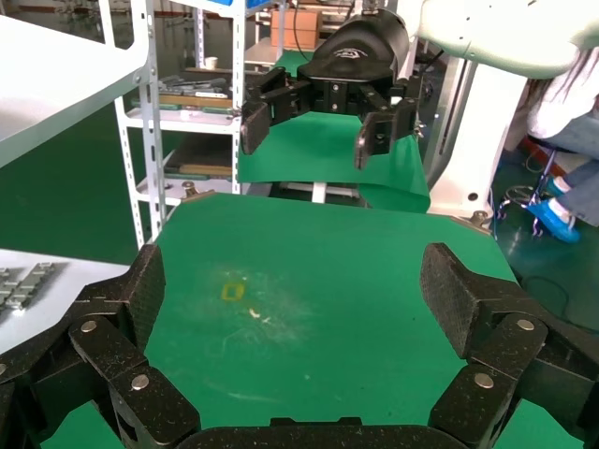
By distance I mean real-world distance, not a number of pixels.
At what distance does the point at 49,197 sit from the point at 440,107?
6.614ft

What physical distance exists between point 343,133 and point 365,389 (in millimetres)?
1060

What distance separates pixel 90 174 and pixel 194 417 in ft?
8.62

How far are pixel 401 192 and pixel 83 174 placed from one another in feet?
6.27

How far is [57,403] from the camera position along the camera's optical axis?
96 mm

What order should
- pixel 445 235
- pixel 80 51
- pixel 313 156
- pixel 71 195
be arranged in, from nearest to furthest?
1. pixel 80 51
2. pixel 445 235
3. pixel 313 156
4. pixel 71 195

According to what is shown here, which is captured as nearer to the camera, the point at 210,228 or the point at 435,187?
the point at 210,228

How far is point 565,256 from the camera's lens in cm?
224.8

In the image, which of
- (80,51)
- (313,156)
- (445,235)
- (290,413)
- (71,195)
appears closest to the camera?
(290,413)

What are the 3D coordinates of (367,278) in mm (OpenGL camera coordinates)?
(103, -83, -635)

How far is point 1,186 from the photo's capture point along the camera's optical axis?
2.16 meters

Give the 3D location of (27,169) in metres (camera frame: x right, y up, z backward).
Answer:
(-1.663, 0.337, -2.346)

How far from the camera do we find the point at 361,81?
1.219 ft

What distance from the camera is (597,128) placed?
2.05 metres

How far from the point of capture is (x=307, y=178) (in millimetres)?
1508

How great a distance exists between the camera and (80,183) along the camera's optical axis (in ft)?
7.45

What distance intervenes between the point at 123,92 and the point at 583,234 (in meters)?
2.69

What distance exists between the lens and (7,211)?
6.444ft

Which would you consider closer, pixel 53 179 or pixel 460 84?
pixel 460 84

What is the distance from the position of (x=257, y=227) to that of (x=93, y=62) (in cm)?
36.2

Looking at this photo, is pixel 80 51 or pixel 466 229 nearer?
pixel 80 51

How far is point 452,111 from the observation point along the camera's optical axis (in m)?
1.68

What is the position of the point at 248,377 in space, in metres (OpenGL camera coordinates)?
(-0.059, -0.175, -0.459)
